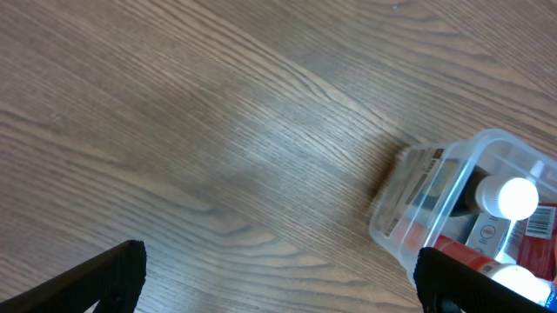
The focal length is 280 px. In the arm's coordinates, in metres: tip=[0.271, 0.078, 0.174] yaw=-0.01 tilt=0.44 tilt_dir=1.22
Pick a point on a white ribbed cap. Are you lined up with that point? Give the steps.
White ribbed cap: pixel (507, 199)
Where the gripper would land: (248, 184)
Offset right in the image ≈ 0.166 m
Offset up in the image ≈ 0.004 m
Image right, in the arm's axes = (cos(yaw), sin(yaw)) = (cos(-0.01), sin(-0.01)) = (1.000, -0.010)
Image up, in the arm's axes = (-sin(yaw), cos(yaw)) = (0.010, 1.000)
Move = offset right × image right + offset up × image up = 0.166 × (1.000, -0.010) + 0.004 × (0.010, 1.000) = (0.166, 0.002) m
Target = tip + move = (0.271, 0.078) + (0.166, 0.002) = (0.437, 0.080) m
Length of the move = √(0.166² + 0.002²) = 0.166 m
Lined up (within 0.02 m)? 0.166 ≥ 0.02, so no
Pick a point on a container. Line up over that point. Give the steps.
Container: pixel (412, 204)
Where the gripper would land: (248, 184)
Offset right in the image ≈ 0.130 m
Offset up in the image ≈ -0.009 m
Image right, in the arm's axes = (cos(yaw), sin(yaw)) = (cos(-0.01), sin(-0.01)) = (1.000, -0.010)
Image up, in the arm's axes = (-sin(yaw), cos(yaw)) = (0.010, 1.000)
Move = offset right × image right + offset up × image up = 0.130 × (1.000, -0.010) + (-0.009) × (0.010, 1.000) = (0.130, -0.010) m
Target = tip + move = (0.271, 0.078) + (0.130, -0.010) = (0.401, 0.068) m
Length of the move = √(0.130² + (-0.010)²) = 0.130 m
Lined up before moving (within 0.02 m)? 0.130 ≥ 0.02, so no
